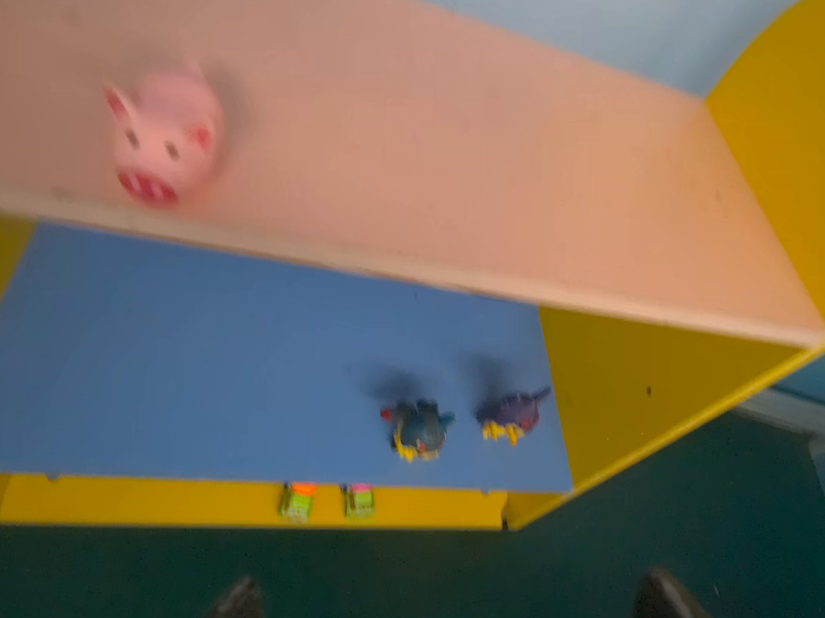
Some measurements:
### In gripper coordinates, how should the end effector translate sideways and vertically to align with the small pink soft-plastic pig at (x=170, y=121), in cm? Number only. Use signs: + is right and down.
[-8.8, -6.3]

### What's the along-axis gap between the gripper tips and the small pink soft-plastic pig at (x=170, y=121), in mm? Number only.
103

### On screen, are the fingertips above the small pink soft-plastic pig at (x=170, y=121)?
no

